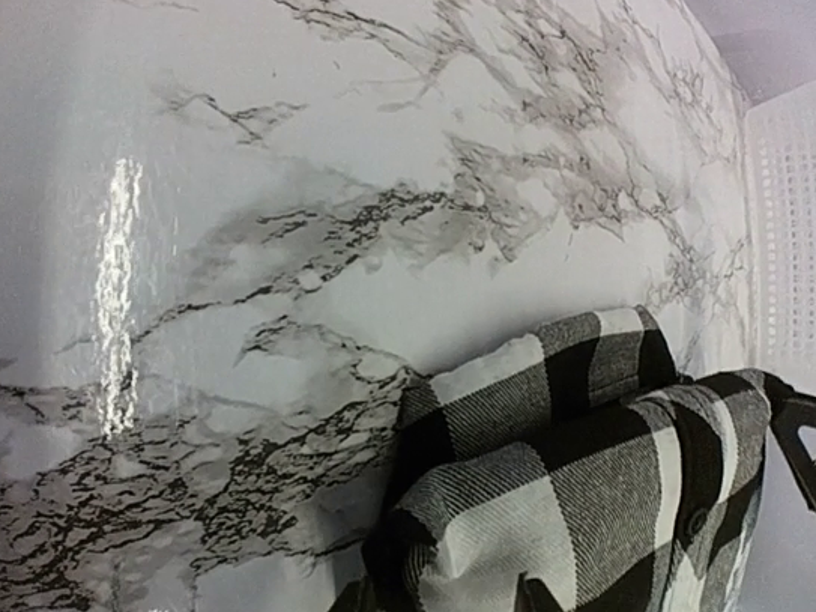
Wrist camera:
In the image, the sideways direction away from the cloth at column 562, row 460 for the gripper is left.
Keeping the gripper fixed, to line up with it the dark button would have to be pushed in this view to the left.
